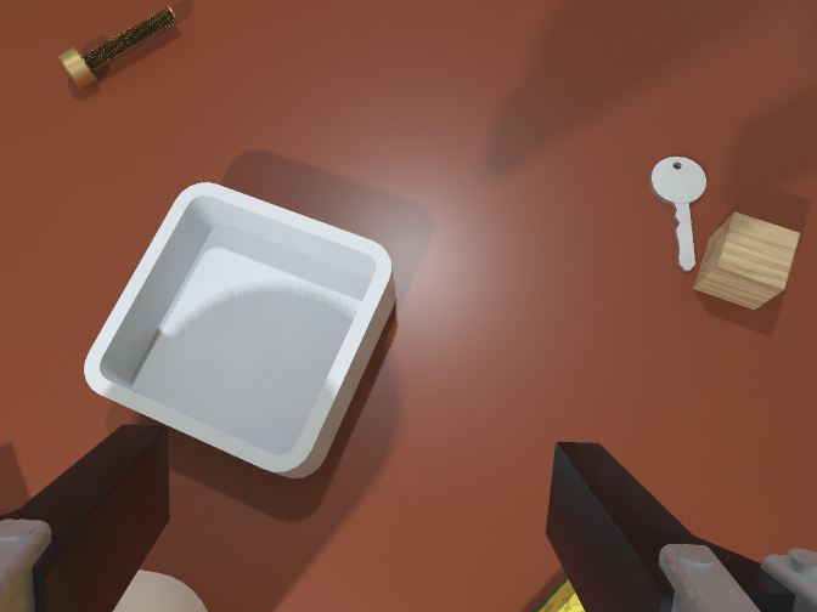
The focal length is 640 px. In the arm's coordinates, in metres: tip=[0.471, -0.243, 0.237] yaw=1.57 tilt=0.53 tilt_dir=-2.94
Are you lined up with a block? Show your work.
Block: pixel (747, 261)
Spot straight below the gripper: (398, 506)
Offset right in the image ≈ 0.140 m
Offset up in the image ≈ 0.100 m
Image right, in the arm's axes = (cos(yaw), sin(yaw)) = (cos(1.57), sin(1.57)) = (0.001, 1.000)
Image up, in the arm's axes = (-sin(yaw), cos(yaw)) = (-1.000, 0.001)
Move = offset right × image right + offset up × image up = 0.140 × (0.001, 1.000) + 0.100 × (-1.000, 0.001) = (-0.100, 0.140) m
Goal = tip + move = (0.471, -0.243) + (-0.100, 0.140) = (0.371, -0.103) m
Length of the move = √((-0.100)² + 0.140²) = 0.172 m
Lined up (within 0.02 m)? 0.172 ≥ 0.02, so no
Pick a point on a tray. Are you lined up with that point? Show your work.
Tray: pixel (246, 328)
Spot straight below the gripper: (398, 506)
Offset right in the image ≈ -0.073 m
Offset up in the image ≈ 0.076 m
Image right, in the arm's axes = (cos(yaw), sin(yaw)) = (cos(1.57), sin(1.57)) = (0.001, 1.000)
Image up, in the arm's axes = (-sin(yaw), cos(yaw)) = (-1.000, 0.001)
Move = offset right × image right + offset up × image up = -0.073 × (0.001, 1.000) + 0.076 × (-1.000, 0.001) = (-0.076, -0.073) m
Goal = tip + move = (0.471, -0.243) + (-0.076, -0.073) = (0.395, -0.316) m
Length of the move = √((-0.076)² + (-0.073)²) = 0.105 m
Lined up (within 0.02 m)? 0.105 ≥ 0.02, so no
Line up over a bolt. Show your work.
Bolt: pixel (101, 55)
Spot straight below the gripper: (398, 506)
Offset right in the image ≈ -0.163 m
Offset up in the image ≈ 0.224 m
Image right, in the arm's axes = (cos(yaw), sin(yaw)) = (cos(1.57), sin(1.57)) = (0.001, 1.000)
Image up, in the arm's axes = (-sin(yaw), cos(yaw)) = (-1.000, 0.001)
Move = offset right × image right + offset up × image up = -0.163 × (0.001, 1.000) + 0.224 × (-1.000, 0.001) = (-0.224, -0.163) m
Goal = tip + move = (0.471, -0.243) + (-0.224, -0.163) = (0.247, -0.406) m
Length of the move = √((-0.224)² + (-0.163)²) = 0.277 m
Lined up already (within 0.02 m)? 0.277 ≥ 0.02, so no
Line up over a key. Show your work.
Key: pixel (680, 197)
Spot straight below the gripper: (398, 506)
Offset right in the image ≈ 0.126 m
Offset up in the image ≈ 0.142 m
Image right, in the arm's axes = (cos(yaw), sin(yaw)) = (cos(1.57), sin(1.57)) = (0.001, 1.000)
Image up, in the arm's axes = (-sin(yaw), cos(yaw)) = (-1.000, 0.001)
Move = offset right × image right + offset up × image up = 0.126 × (0.001, 1.000) + 0.142 × (-1.000, 0.001) = (-0.142, 0.126) m
Goal = tip + move = (0.471, -0.243) + (-0.142, 0.126) = (0.329, -0.117) m
Length of the move = √((-0.142)² + 0.126²) = 0.190 m
Lined up already (within 0.02 m)? 0.190 ≥ 0.02, so no
